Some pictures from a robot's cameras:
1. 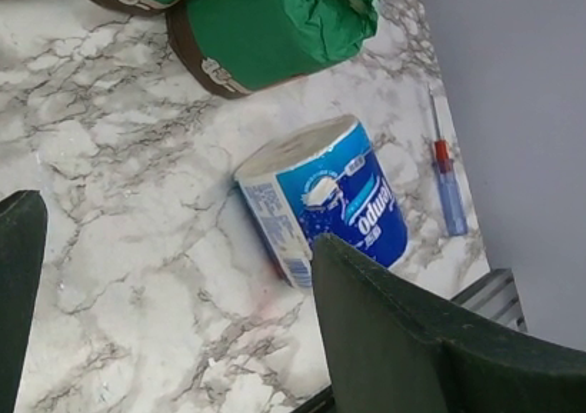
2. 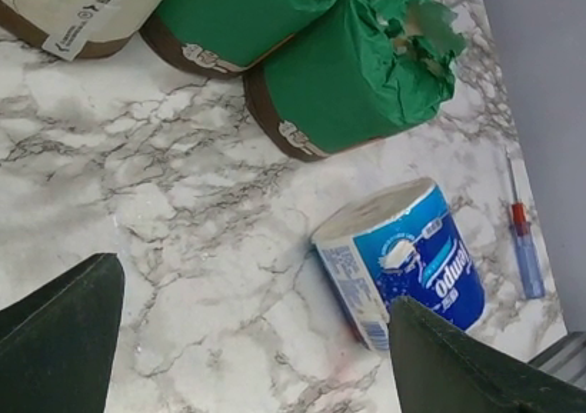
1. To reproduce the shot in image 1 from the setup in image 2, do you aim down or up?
Down
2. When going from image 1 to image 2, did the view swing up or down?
Up
